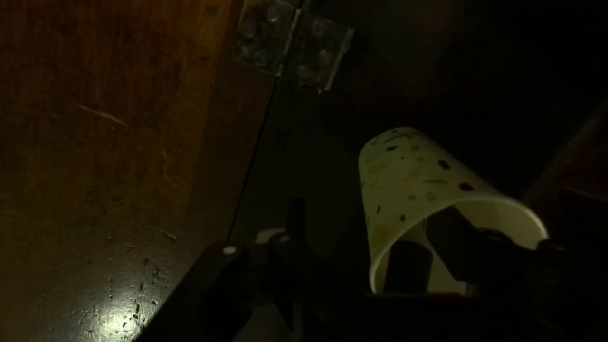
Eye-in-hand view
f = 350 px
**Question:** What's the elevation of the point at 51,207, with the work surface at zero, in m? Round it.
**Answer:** It's 0.00 m up.

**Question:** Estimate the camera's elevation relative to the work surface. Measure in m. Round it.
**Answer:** It's 0.22 m up.

